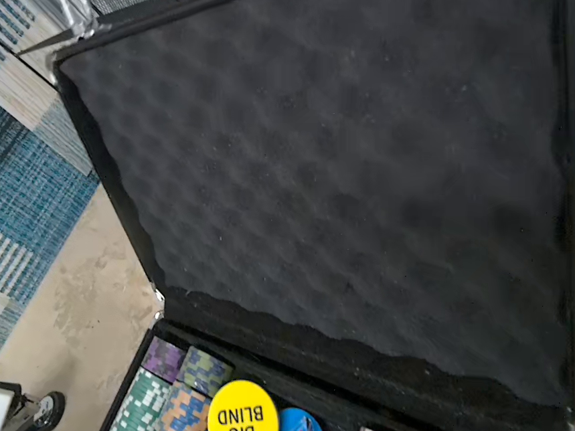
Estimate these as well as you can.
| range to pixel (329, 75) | 19.9 cm |
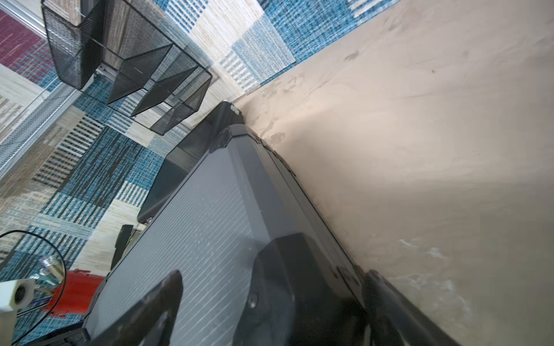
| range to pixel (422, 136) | 17.3 cm |
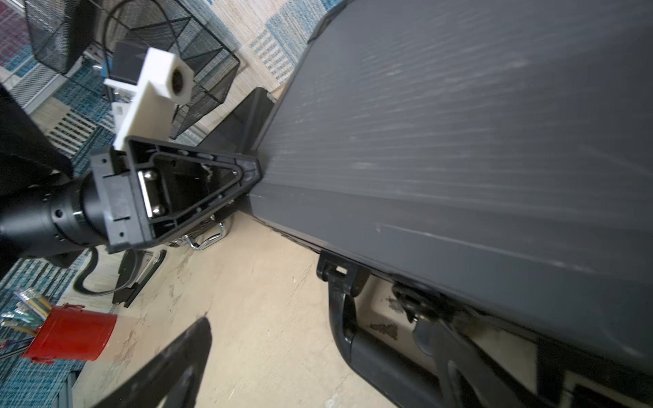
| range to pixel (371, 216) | 9.4 cm |
